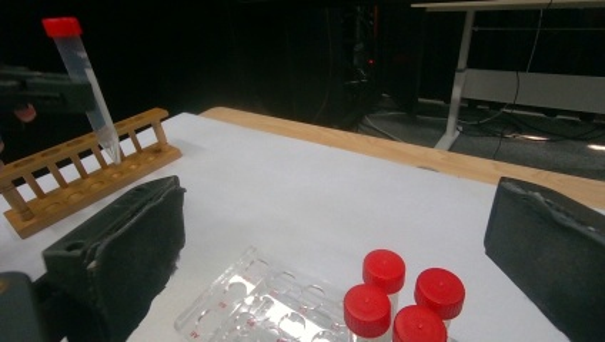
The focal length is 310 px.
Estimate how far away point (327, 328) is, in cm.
18.6
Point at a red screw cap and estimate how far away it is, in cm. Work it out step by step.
Location: (365, 298)
Edges: (344, 310), (390, 310)
Span in pixels = 390 - 344 = 46 px
Real span ≈ 1.9 cm
Depth = focal length · real span / span in pixels = 310 · 1.9 / 46 = 12.8 cm
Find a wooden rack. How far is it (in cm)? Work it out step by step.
Location: (34, 214)
Edges: (74, 140), (102, 197)
Span in pixels = √((102 - 74)² + (197 - 140)²) = 64 px
Real span ≈ 8.8 cm
Depth = focal length · real span / span in pixels = 310 · 8.8 / 64 = 42.6 cm
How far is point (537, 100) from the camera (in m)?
1.468
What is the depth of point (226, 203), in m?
0.415
